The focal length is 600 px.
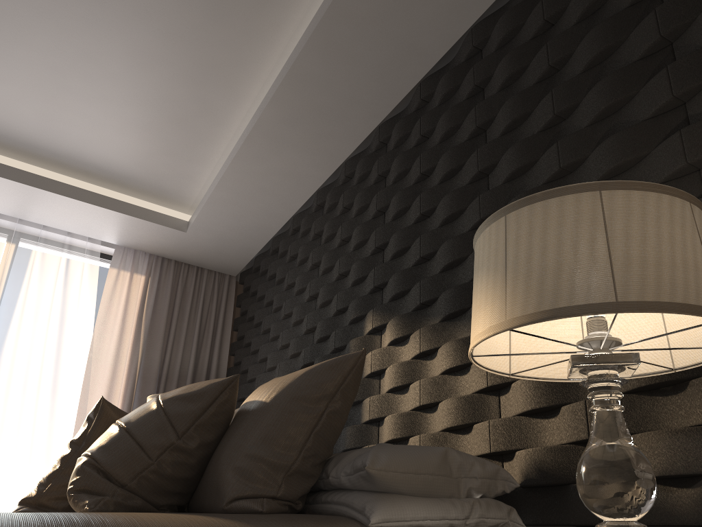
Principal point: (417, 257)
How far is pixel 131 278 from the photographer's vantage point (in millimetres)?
4503

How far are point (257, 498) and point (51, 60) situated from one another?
2.51m

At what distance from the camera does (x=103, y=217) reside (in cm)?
412

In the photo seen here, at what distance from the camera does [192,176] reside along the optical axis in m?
3.97

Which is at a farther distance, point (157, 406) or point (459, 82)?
point (459, 82)

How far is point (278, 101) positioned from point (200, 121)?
70cm

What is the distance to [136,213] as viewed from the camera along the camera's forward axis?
4.12 meters

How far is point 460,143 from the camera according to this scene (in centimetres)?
241

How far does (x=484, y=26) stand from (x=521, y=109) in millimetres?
563

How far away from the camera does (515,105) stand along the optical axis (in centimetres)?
212

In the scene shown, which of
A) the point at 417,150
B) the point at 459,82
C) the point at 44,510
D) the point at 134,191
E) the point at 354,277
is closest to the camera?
the point at 44,510

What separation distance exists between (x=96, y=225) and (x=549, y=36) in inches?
137

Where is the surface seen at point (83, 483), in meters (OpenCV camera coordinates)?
(-0.91, 0.61, 1.64)

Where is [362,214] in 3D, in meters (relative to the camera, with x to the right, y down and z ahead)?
(-0.28, -0.23, 3.16)

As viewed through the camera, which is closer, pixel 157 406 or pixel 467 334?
pixel 157 406

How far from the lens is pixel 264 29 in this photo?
278 centimetres

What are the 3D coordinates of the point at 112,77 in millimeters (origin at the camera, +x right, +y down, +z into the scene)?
(-1562, -919, 3088)

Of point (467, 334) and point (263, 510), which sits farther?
point (467, 334)

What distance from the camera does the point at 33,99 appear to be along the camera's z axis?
10.7 ft

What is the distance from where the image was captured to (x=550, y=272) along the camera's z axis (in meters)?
0.93

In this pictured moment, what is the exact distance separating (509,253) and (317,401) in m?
0.99

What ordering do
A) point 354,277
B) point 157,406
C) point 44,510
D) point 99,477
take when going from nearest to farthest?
point 99,477
point 157,406
point 44,510
point 354,277

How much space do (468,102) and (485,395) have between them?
1187mm
